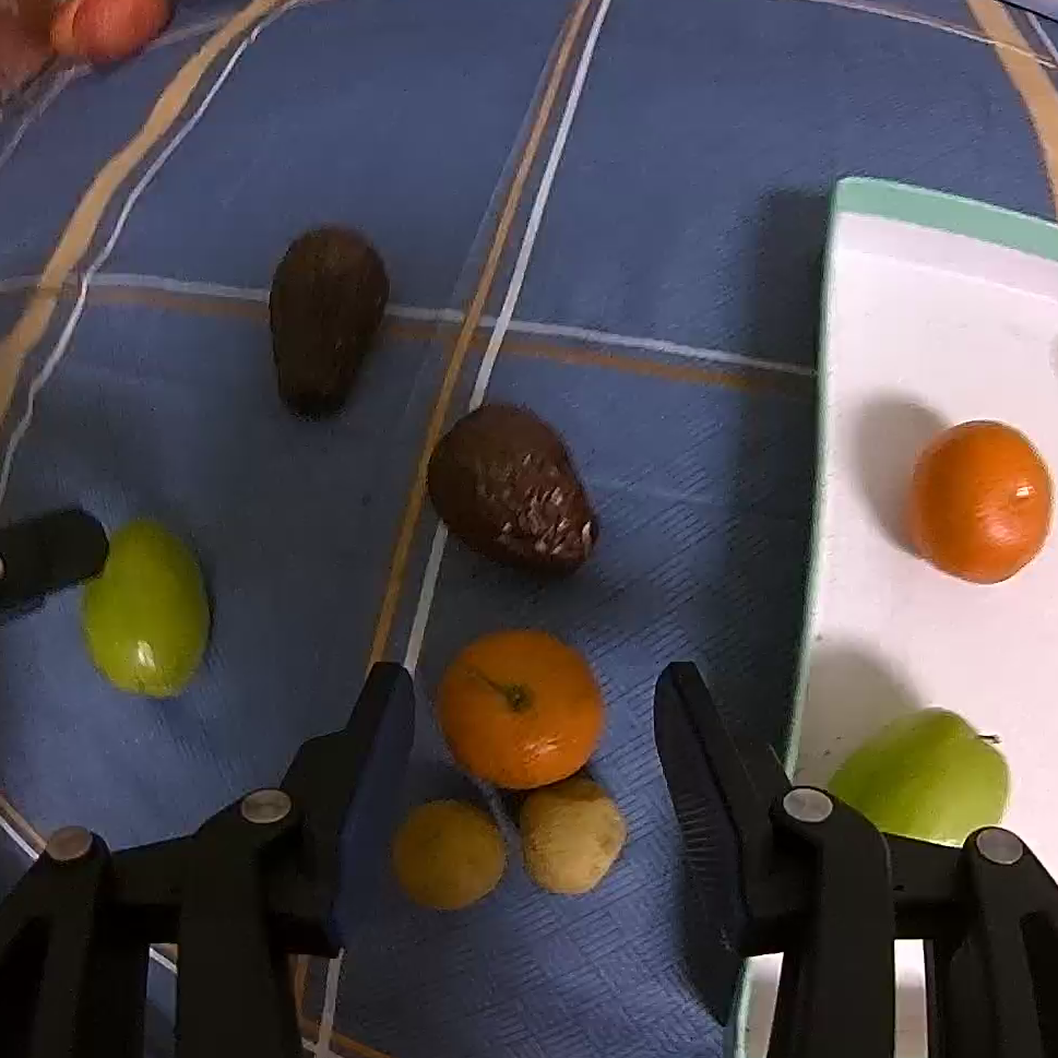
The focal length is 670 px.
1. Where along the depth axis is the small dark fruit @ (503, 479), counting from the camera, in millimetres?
The camera is 151 millimetres from the small dark fruit @ (503, 479).
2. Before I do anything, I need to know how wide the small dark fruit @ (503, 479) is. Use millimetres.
The small dark fruit @ (503, 479): about 32 millimetres.
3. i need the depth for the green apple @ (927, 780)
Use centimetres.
Roughly 10.5 centimetres from the viewpoint.
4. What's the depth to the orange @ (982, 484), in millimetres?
About 124 millimetres from the camera.
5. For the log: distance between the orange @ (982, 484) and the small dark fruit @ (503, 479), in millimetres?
My estimate is 110 millimetres.
